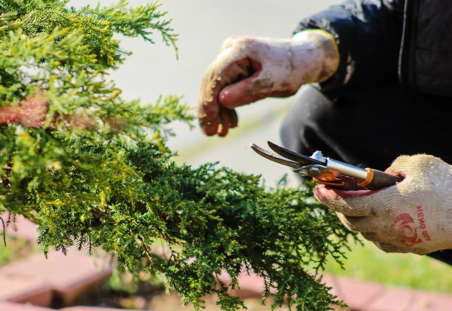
Operator: Which is at a greater distance from the camera, the glove cuff or the pruning shears? Answer in JSON.
Robot: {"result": "glove cuff"}
Operator: Is the glove cuff more than 10 cm wide, edge to edge? Answer in JSON.
Robot: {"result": false}
